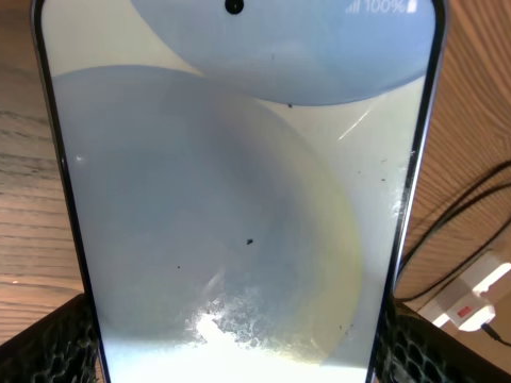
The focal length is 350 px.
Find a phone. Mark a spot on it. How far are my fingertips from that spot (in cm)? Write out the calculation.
Where the fingertips would meet: at (240, 314), depth ~ 9.5 cm
Phone: at (241, 106), depth ~ 6.8 cm
Forward = object depth - fingertip depth = 6.8 - 9.5 = -2.7 cm
Right of the fingertips ~ 0.0 cm
Down from the fingertips ~ -5.0 cm
Distance = sqrt(forward**2 + right**2 + down**2) = sqrt((-2.7)**2 + 0.0**2 + (-5.0)**2) = 5.7 cm
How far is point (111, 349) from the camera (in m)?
0.09
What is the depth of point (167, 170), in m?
0.07
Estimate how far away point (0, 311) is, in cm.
16.8
